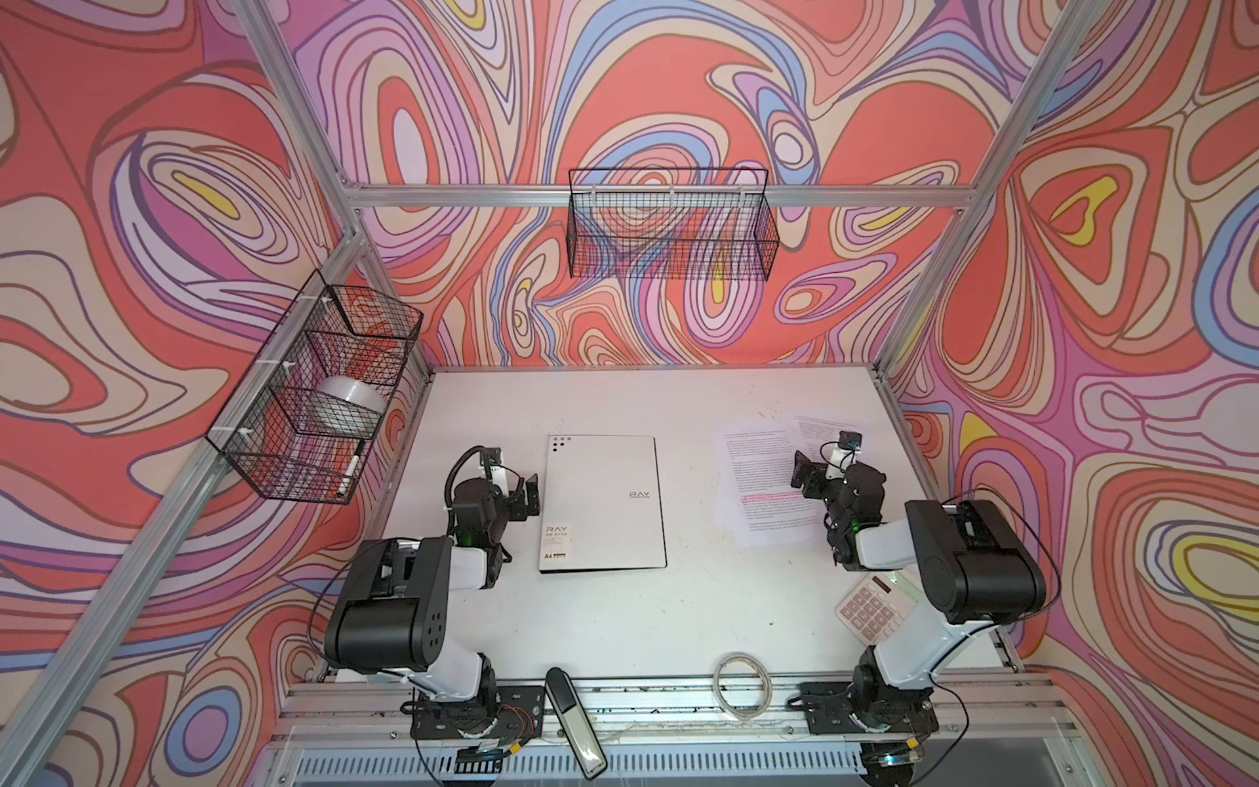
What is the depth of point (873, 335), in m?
1.228
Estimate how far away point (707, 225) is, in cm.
100.2
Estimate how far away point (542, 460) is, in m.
1.047
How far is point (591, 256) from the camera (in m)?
1.055
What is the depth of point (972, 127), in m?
0.857
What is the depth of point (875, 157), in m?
0.910
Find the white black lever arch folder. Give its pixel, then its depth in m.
(601, 501), 0.996 m
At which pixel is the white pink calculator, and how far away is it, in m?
(882, 600), 0.839 m
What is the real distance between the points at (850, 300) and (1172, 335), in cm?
59.6
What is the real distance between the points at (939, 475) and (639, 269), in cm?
81.5
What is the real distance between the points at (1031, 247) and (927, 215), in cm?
22.7
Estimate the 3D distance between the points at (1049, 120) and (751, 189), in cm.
48.0
